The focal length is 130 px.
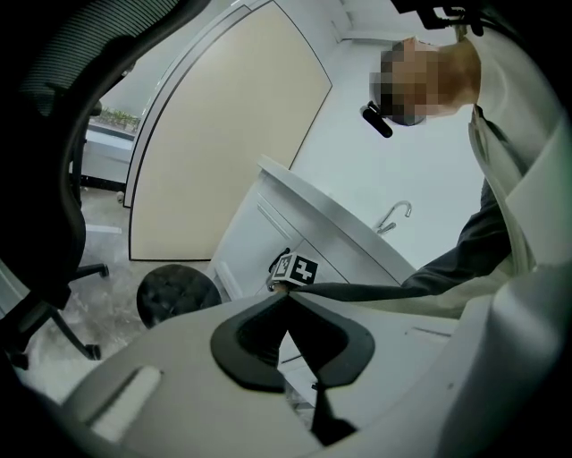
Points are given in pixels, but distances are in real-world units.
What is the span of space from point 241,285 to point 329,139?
1103 millimetres

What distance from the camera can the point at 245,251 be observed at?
1.844ft

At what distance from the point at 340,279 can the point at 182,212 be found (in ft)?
2.61

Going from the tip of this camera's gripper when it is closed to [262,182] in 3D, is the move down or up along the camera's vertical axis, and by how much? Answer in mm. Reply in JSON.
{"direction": "up", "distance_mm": 238}

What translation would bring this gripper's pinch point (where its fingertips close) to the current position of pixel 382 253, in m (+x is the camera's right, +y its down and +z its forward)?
(0.208, 0.006, 0.150)

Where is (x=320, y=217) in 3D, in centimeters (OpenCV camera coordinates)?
(10.1, -2.7, 38.6)

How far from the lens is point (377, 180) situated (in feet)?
2.26

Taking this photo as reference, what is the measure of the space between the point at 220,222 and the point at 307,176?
2.263 feet

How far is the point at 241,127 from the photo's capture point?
0.63 metres

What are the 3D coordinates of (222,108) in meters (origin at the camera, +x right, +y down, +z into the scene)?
(-0.319, -0.593, 0.506)

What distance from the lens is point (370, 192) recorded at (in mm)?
711

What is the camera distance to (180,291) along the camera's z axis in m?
0.41

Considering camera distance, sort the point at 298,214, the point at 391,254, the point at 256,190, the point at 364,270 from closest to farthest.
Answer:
the point at 391,254, the point at 364,270, the point at 298,214, the point at 256,190

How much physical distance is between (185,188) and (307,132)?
98.4 cm

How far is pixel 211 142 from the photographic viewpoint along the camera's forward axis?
0.57 metres

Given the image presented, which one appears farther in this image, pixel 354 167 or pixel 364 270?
pixel 354 167

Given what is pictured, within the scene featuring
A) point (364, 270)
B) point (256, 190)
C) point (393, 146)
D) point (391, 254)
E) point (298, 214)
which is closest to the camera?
point (391, 254)

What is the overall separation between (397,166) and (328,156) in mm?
458

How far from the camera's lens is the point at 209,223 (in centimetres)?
76.7

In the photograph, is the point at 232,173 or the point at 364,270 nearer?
the point at 364,270

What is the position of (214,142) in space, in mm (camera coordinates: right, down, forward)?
(-364, -433, 577)

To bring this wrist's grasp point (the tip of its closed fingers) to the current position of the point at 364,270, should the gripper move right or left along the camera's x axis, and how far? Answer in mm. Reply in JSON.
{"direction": "right", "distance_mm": 193}

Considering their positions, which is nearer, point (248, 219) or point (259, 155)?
point (248, 219)

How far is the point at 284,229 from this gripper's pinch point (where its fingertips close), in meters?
0.35

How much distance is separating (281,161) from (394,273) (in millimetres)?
950

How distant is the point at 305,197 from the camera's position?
384 millimetres

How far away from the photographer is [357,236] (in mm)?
296
